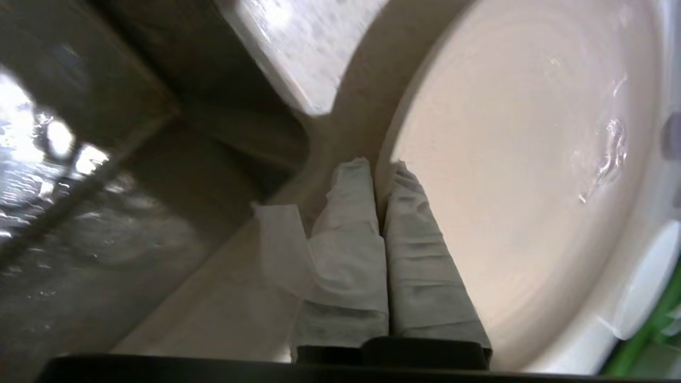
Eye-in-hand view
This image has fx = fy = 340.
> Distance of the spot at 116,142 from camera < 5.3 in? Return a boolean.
False
